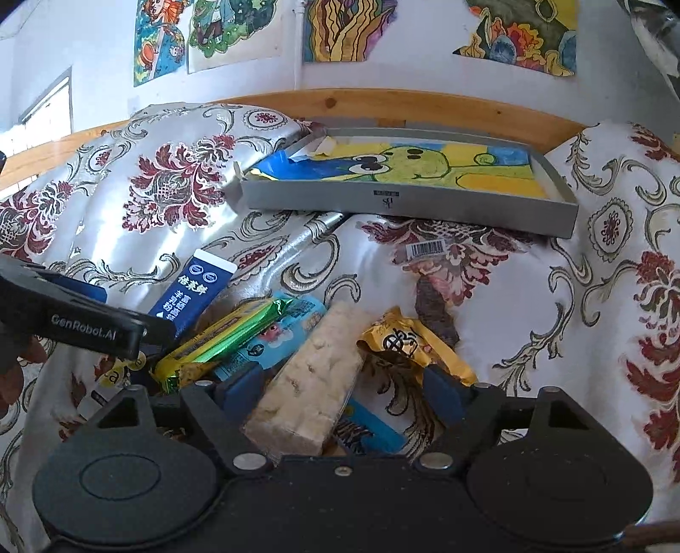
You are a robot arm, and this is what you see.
[request] how far away is pixel (572,68) from the camera in this shot
Roughly is fine. Spell it out.
[reply] fourteen inches
[request] What's the z-distance of pixel (340,427) from the camera? Roughly is fine. Spell it out.
[reply] six inches
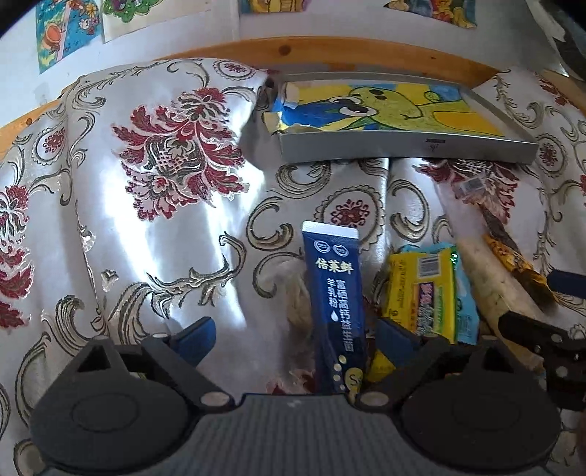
[request] how far away is pixel (438,304) from the camera in this shot
Roughly is fine. Spell it out.
[reply] six inches
[request] What's the z-distance of pixel (97,309) from the camera? Roughly is fine. Spell it out.
[reply] six inches
